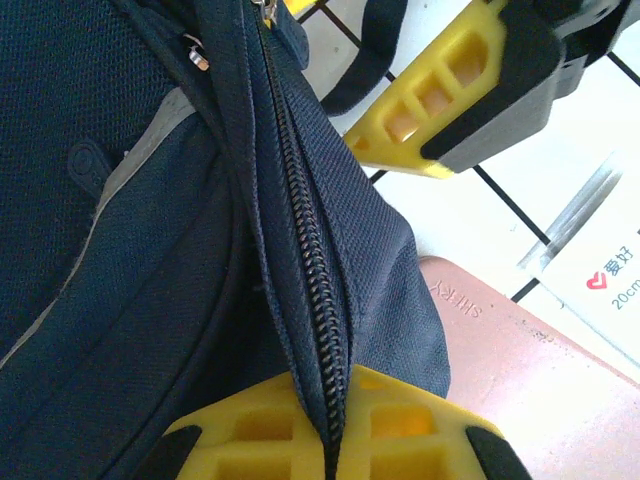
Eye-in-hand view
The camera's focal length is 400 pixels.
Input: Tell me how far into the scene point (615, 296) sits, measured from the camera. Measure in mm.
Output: 205 mm
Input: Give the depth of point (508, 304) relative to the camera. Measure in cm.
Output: 18.7 cm
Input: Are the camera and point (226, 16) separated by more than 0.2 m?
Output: nope
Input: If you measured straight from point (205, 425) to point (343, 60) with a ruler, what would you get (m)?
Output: 0.216 m
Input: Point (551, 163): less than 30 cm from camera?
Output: yep
